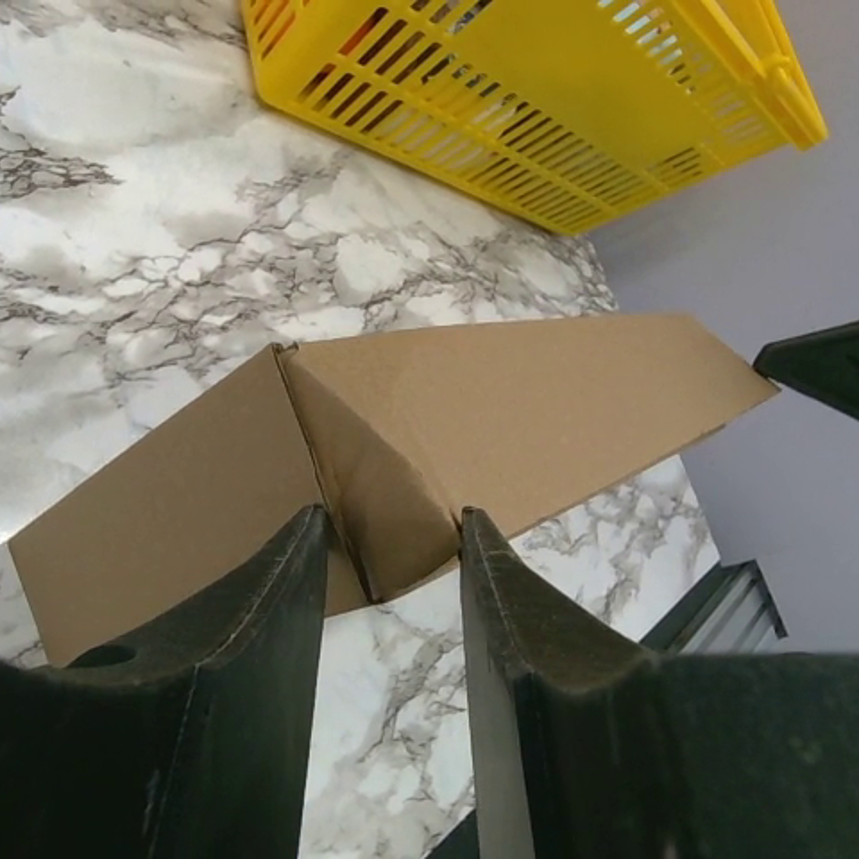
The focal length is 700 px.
Operator: What lateral correction lines the TCP up with the cardboard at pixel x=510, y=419?
Robot: 3.0cm to the right
Operator: How far to go forward till I'm level with the yellow basket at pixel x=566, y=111?
Robot: 41.6cm
Operator: For alignment with the yellow basket, what lateral step should the arm take?
Robot: 11.0cm to the right
